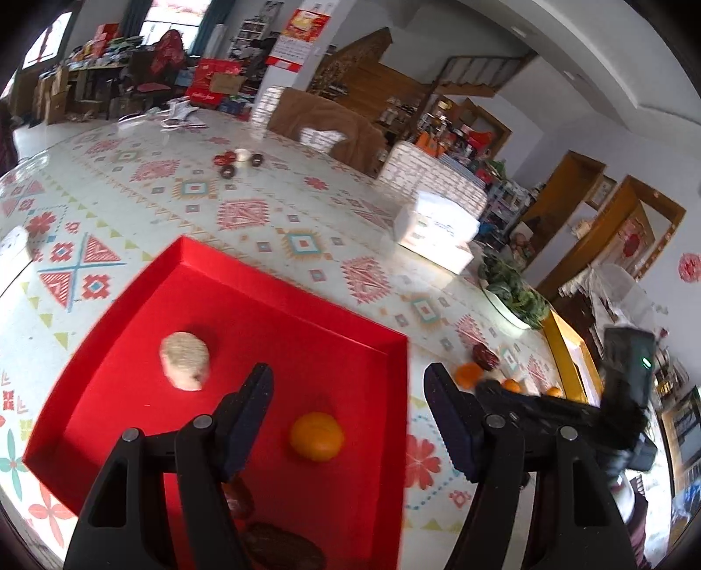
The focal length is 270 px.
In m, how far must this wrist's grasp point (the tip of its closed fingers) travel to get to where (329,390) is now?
0.09

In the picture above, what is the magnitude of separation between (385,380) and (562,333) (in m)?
0.67

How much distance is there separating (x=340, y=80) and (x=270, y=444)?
4238mm

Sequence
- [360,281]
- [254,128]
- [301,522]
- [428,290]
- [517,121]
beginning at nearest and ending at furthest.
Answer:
1. [301,522]
2. [360,281]
3. [428,290]
4. [254,128]
5. [517,121]

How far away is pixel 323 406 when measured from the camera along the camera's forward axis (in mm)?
199

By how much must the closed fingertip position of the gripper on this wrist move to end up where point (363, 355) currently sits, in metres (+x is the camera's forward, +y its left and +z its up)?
(0.122, -0.014, -0.022)

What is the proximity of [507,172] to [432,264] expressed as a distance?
15.982ft

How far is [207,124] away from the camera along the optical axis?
1.691 ft

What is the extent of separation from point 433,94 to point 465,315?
3.46m

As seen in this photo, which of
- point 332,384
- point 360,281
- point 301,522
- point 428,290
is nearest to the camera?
point 301,522

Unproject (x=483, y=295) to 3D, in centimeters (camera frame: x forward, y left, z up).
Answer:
(49.4, -26.9, 0.0)

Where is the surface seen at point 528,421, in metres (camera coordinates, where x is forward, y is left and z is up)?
(0.136, -0.119, -0.084)

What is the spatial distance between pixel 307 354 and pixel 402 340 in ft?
0.29

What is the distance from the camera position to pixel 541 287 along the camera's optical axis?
97.16 inches

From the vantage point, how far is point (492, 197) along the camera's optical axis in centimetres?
345.4

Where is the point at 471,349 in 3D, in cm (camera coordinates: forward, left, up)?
(34.7, -17.0, -7.6)

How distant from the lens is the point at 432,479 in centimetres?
18.9

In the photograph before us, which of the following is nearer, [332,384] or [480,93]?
[332,384]

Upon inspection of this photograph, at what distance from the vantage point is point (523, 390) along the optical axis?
29.8 centimetres

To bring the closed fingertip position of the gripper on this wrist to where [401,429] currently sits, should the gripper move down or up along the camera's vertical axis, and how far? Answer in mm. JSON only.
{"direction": "down", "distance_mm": 66}

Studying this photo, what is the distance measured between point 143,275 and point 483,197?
1.05 m

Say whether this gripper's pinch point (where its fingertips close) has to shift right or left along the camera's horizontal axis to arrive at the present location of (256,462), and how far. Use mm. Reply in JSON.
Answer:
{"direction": "left", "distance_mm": 62}

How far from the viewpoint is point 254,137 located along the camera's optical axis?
552 mm

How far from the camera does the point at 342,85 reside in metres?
2.86

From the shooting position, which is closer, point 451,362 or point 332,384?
point 332,384

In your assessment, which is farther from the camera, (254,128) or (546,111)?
(546,111)

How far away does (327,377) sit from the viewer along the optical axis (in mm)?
220
